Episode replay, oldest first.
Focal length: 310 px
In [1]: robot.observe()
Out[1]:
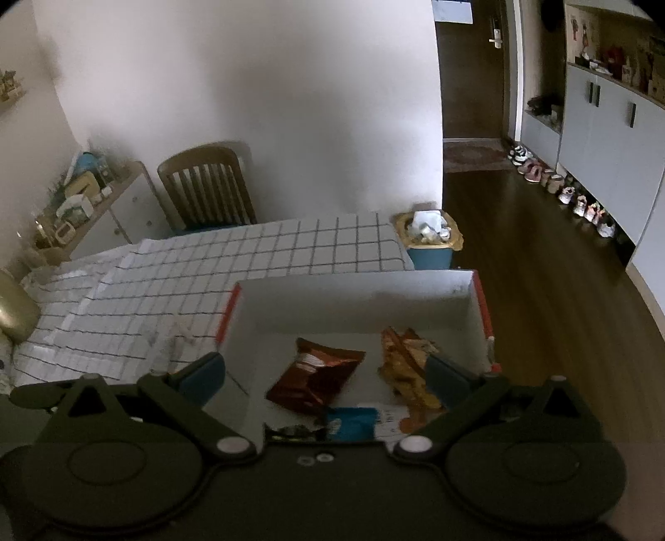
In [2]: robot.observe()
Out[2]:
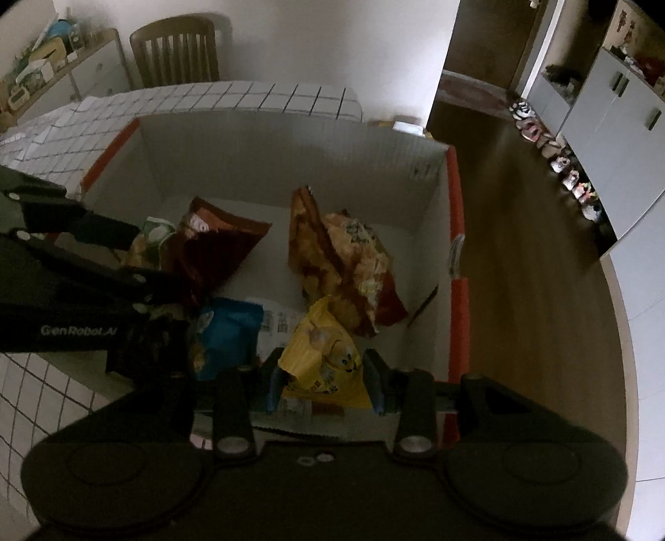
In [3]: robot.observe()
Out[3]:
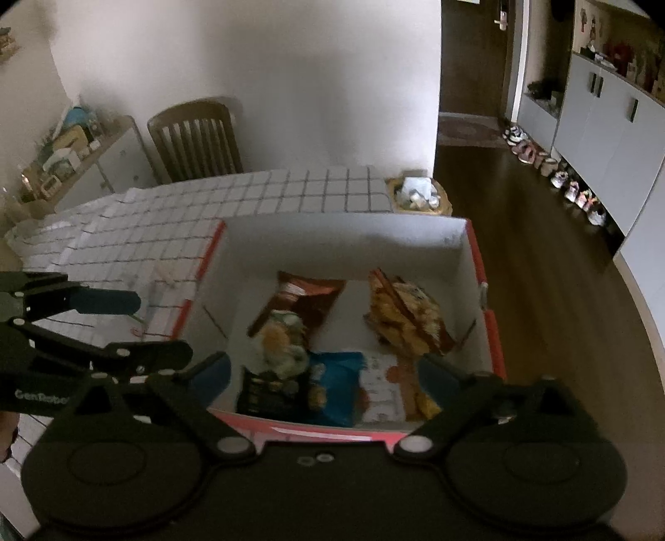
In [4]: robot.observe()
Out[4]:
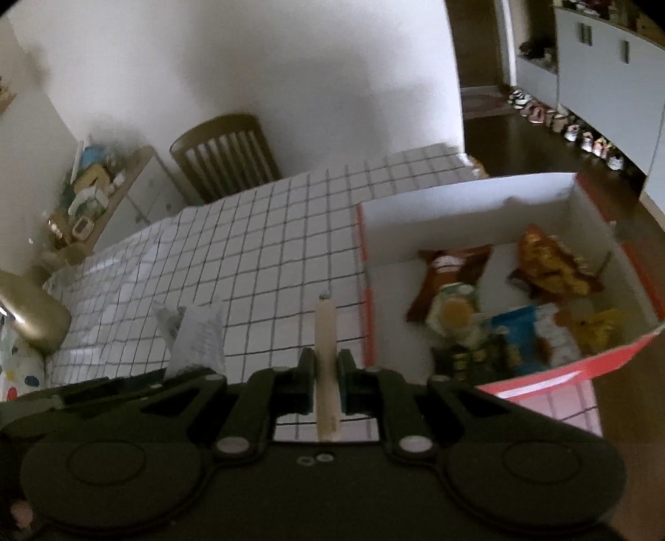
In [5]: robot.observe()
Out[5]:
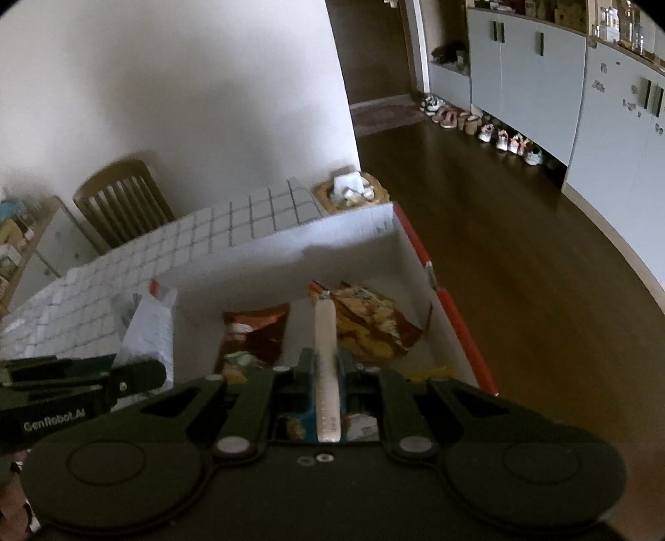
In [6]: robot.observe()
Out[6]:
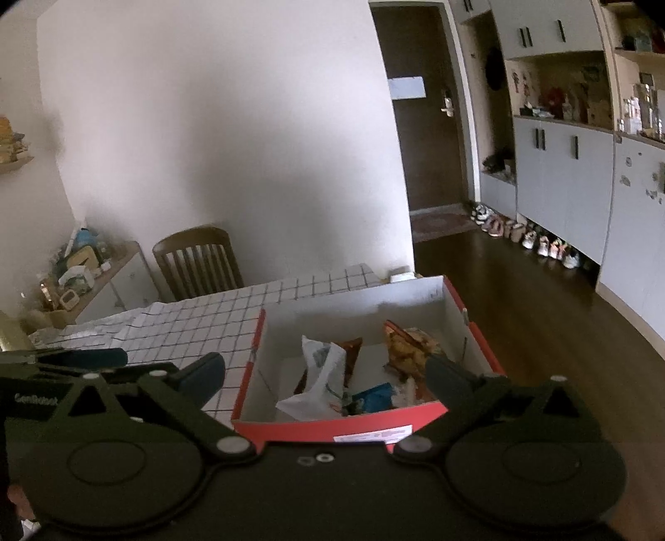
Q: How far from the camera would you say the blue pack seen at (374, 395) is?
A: 0.352 m.
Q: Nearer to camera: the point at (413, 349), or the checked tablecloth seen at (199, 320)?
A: The point at (413, 349).
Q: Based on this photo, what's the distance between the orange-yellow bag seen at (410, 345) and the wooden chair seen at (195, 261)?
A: 1.228 m.
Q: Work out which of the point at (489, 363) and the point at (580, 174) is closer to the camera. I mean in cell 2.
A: The point at (489, 363).
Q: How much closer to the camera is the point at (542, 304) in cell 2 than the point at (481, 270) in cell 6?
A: 0.814 m.
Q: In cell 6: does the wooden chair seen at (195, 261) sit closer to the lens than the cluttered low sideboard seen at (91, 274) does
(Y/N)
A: N.
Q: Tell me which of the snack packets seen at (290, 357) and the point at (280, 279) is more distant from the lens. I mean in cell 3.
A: The point at (280, 279).
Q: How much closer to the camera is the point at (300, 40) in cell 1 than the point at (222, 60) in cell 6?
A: 0.142 m.
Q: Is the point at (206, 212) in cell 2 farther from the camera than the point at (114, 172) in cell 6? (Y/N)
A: N.
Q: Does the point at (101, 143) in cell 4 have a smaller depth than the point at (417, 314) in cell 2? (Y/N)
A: N.
